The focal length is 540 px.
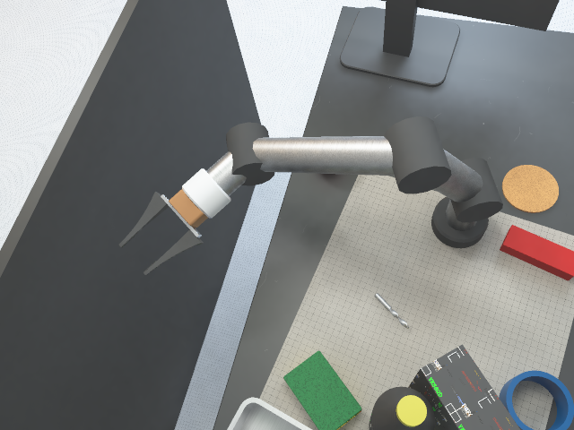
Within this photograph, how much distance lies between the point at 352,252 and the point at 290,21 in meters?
1.452

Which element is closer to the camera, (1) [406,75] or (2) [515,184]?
(2) [515,184]

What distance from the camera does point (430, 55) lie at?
1.108m

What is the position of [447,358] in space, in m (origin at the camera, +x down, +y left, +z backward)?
(0.175, -0.195, -0.662)

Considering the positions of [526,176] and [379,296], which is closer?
[379,296]

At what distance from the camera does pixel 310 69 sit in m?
2.034

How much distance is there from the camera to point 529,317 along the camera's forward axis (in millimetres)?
878

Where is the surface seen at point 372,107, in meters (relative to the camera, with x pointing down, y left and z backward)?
(-0.215, -0.171, -1.084)

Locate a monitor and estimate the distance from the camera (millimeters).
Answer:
[430,35], 1130 millimeters

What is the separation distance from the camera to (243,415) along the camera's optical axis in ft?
2.733

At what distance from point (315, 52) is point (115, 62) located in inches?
50.21

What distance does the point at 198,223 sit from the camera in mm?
867

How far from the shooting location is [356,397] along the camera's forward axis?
858 millimetres

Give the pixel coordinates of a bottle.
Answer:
(404, 412)

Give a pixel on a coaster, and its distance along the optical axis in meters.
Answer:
(530,188), 0.969 meters

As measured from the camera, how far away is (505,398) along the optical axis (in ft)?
2.603

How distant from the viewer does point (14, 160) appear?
2016mm

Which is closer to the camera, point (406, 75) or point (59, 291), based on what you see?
point (59, 291)

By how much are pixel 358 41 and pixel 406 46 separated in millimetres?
110

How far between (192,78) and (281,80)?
867 mm
